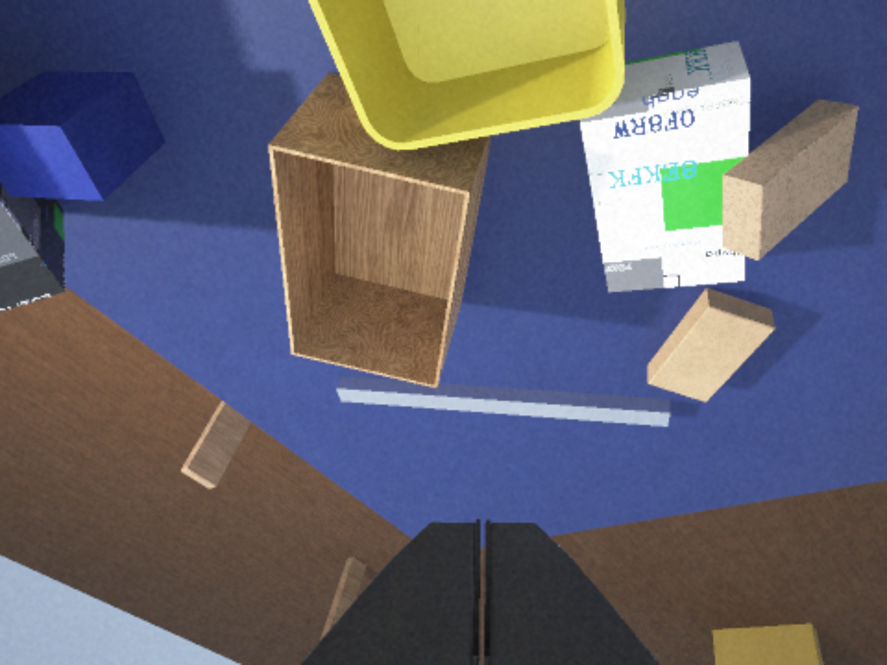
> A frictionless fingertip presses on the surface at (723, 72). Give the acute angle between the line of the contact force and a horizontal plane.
1 deg
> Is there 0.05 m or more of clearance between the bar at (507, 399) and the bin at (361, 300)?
yes
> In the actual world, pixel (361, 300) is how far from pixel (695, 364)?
0.23 m
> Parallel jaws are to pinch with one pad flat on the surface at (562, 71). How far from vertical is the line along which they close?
90 deg
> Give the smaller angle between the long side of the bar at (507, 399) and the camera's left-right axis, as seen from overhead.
8 deg
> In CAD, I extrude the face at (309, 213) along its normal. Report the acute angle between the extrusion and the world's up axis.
90 deg
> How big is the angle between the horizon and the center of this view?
43 deg
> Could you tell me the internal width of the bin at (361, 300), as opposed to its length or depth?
0.09 m
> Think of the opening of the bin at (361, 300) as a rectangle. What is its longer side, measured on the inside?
0.14 m
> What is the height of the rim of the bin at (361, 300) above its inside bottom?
0.08 m
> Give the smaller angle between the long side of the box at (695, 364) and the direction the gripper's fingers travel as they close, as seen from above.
75 deg
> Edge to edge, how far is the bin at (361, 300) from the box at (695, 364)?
0.14 m
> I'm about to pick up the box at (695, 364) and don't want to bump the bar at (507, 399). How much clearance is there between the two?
0.03 m
